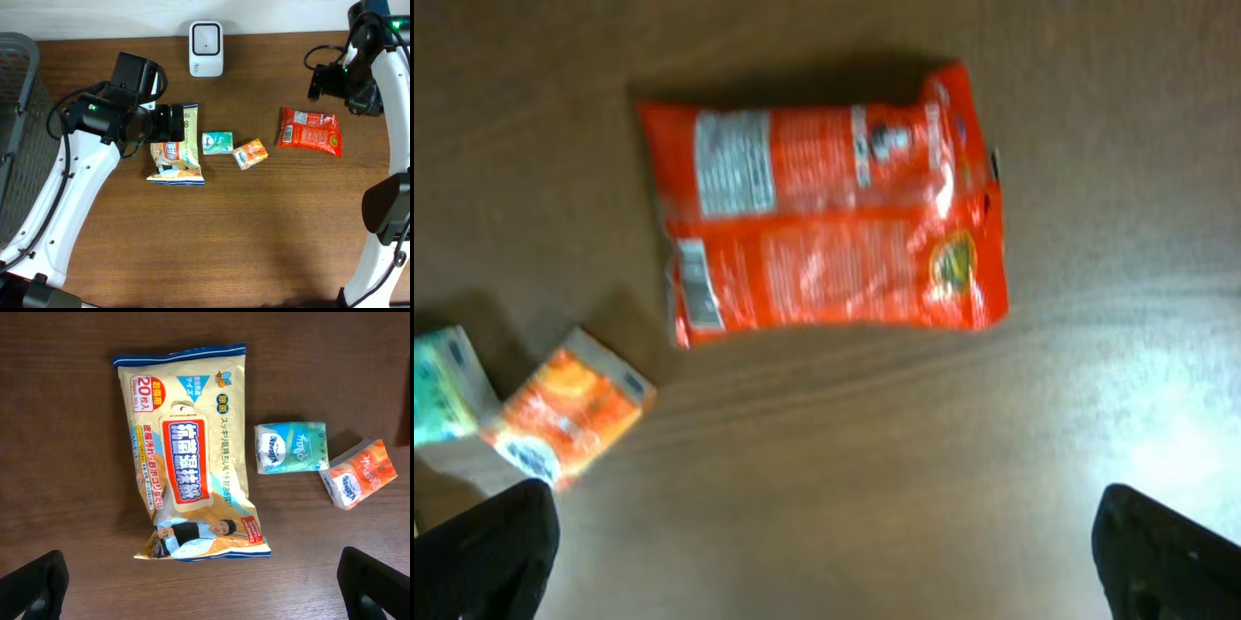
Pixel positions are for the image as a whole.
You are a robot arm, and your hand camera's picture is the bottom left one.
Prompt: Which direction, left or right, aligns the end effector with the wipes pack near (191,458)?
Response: Left, no doubt.

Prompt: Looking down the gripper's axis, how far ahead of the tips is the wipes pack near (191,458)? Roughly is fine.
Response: 19cm along the approach axis.

